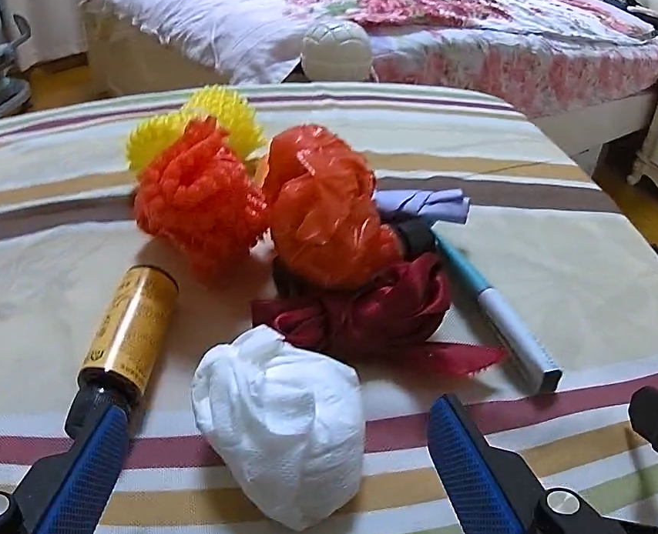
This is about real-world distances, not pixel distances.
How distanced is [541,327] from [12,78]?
2844 mm

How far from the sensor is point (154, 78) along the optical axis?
112.7 cm

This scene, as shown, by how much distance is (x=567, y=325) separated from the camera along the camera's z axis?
19.6 cm

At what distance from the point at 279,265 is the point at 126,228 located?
0.291 ft

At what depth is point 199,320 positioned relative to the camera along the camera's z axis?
0.594 ft

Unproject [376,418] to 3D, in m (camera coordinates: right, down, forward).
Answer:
(0.017, 0.051, 0.154)

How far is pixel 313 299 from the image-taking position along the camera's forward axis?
6.43 inches

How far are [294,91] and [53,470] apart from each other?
0.349 meters

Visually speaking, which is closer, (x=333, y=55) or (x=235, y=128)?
(x=235, y=128)

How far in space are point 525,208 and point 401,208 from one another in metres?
0.098

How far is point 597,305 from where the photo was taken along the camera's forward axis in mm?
209

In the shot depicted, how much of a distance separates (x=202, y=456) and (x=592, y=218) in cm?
26.3

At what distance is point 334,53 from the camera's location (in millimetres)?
539

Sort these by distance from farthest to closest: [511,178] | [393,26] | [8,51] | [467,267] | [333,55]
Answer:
[8,51] > [393,26] > [333,55] > [511,178] > [467,267]

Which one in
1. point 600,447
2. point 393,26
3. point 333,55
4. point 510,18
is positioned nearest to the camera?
point 600,447

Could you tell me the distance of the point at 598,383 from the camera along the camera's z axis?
6.77 inches

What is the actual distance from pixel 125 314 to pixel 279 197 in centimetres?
6.7

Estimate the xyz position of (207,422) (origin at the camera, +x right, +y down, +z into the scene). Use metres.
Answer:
(-0.031, 0.041, 0.117)

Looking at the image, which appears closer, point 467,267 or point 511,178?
point 467,267

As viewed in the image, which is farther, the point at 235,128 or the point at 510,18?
the point at 510,18

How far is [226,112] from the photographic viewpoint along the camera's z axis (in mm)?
242

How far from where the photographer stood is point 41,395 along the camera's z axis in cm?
14.5

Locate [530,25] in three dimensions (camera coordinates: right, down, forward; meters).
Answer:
(0.451, -0.525, 0.867)
